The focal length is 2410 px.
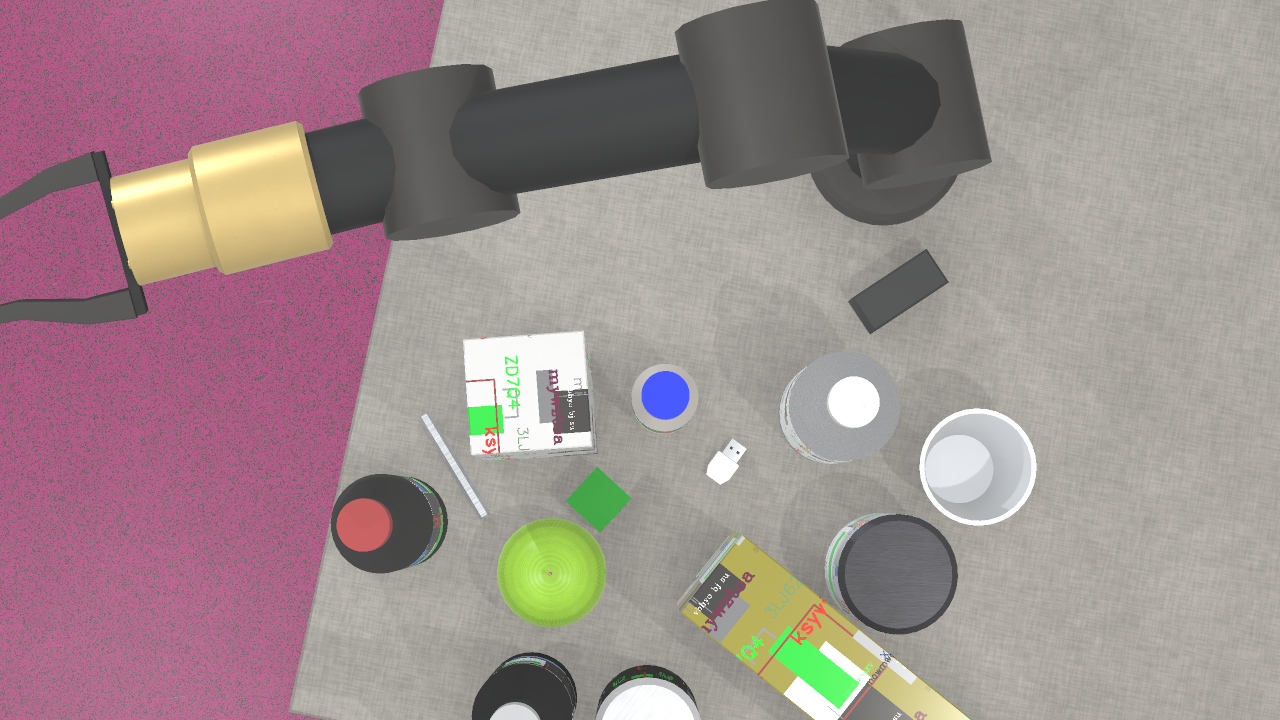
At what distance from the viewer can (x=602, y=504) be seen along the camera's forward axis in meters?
1.560

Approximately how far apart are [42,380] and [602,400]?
0.845 meters

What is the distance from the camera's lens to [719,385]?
159.5 centimetres

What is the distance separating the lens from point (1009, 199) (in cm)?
160.3

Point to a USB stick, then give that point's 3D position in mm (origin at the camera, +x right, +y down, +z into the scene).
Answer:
(725, 462), at (56, 67, 1585)

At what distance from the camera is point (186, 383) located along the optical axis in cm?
225.0

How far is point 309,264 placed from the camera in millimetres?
2257

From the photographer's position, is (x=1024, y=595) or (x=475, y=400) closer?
(x=475, y=400)

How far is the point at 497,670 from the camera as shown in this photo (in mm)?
1486

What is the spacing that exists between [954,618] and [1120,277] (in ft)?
0.826

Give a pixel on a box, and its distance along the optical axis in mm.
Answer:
(530, 396), 1381 mm

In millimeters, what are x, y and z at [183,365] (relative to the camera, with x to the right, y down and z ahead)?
(-426, 5, 2251)

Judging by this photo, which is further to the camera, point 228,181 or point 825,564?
point 825,564

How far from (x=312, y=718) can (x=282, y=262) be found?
425 mm

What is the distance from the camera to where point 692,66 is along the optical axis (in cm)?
125.4

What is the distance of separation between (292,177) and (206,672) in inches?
40.14

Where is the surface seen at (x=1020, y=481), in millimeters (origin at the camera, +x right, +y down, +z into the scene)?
(240, 77, 1521)

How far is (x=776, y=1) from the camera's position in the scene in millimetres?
1238

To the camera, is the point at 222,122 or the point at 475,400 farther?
the point at 222,122
